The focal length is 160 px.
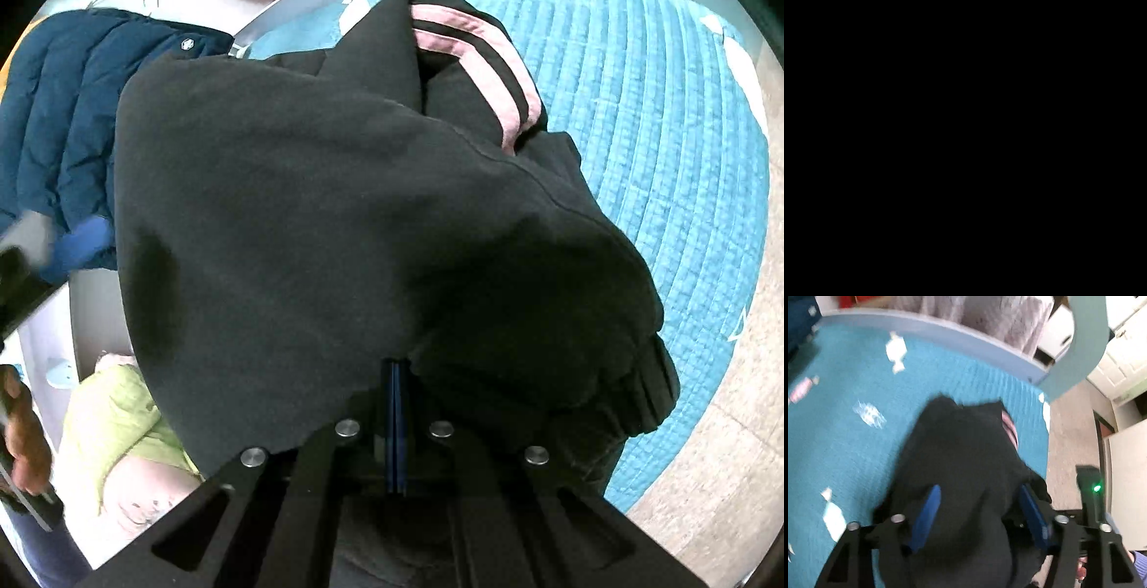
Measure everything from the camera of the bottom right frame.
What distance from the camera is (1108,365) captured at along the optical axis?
124.6cm

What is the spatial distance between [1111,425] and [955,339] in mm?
2182

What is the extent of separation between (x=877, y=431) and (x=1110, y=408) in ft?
8.630

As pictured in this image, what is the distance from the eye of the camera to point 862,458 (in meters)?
0.310

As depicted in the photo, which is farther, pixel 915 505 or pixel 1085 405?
pixel 1085 405

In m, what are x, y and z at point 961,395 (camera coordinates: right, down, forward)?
(-0.016, -0.123, 0.419)

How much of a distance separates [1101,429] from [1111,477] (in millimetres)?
566

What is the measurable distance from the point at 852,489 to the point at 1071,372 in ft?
2.209

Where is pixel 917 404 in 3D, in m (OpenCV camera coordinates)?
(-0.125, -0.093, 0.380)

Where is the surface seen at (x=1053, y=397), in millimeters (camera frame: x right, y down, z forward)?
(316, -169, 524)

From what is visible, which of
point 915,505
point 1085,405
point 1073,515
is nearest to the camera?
point 915,505

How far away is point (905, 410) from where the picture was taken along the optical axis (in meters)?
0.368

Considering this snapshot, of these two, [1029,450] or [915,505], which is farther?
[1029,450]

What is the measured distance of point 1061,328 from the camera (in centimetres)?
85.5

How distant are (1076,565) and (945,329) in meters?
0.527

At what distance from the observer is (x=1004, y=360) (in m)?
0.451

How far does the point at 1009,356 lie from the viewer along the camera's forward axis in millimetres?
434

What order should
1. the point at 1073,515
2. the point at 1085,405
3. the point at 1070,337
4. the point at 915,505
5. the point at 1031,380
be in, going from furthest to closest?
the point at 1085,405 → the point at 1070,337 → the point at 1031,380 → the point at 1073,515 → the point at 915,505

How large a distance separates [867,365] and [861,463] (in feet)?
0.932

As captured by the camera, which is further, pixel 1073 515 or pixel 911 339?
pixel 911 339

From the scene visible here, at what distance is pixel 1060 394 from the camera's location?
500 mm

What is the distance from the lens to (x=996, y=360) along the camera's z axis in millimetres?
460

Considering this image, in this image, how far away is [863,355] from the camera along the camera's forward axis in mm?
375
